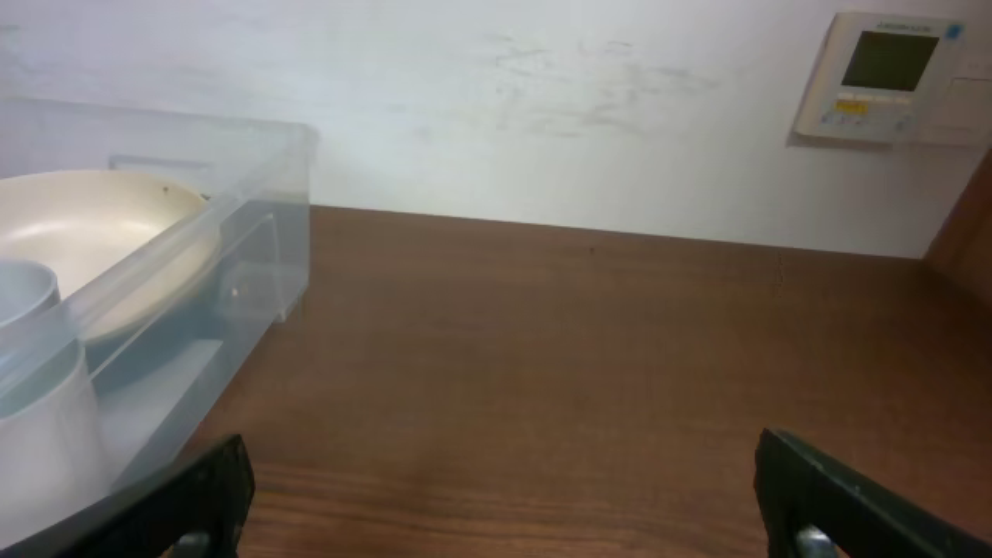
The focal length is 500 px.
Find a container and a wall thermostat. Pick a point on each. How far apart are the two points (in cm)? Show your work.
Container: pixel (160, 365), depth ≈ 24.9 cm
Wall thermostat: pixel (887, 64), depth ≈ 50.6 cm
Difference across the image ≈ 62.5 cm
Depth difference = 50.6 - 24.9 = 25.7 cm
Total distance = sqrt(difference across the image^2 + depth difference^2) = sqrt(62.5^2 + 25.7^2) = 67.6 cm
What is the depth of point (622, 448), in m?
0.321
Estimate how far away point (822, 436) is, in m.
0.346
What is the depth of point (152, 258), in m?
0.224
